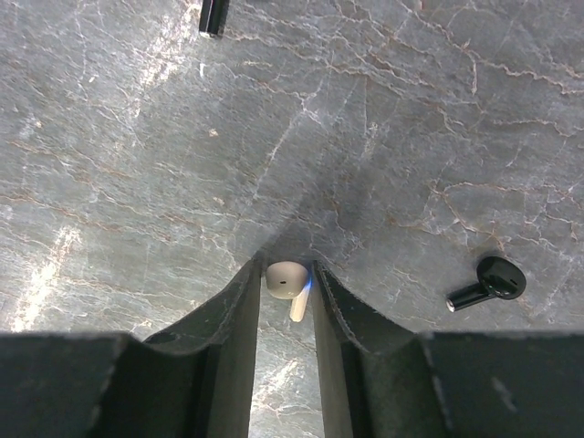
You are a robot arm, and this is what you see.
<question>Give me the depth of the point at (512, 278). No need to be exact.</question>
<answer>Looks like 0.14 meters.</answer>
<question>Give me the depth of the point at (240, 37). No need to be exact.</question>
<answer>Looks like 0.12 meters.</answer>
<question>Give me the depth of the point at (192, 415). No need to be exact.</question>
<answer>Looks like 0.06 meters.</answer>
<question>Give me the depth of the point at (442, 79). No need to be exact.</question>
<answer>Looks like 0.12 meters.</answer>
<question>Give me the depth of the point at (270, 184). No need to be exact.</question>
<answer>Looks like 0.14 meters.</answer>
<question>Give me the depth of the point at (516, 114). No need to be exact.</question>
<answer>Looks like 0.12 meters.</answer>
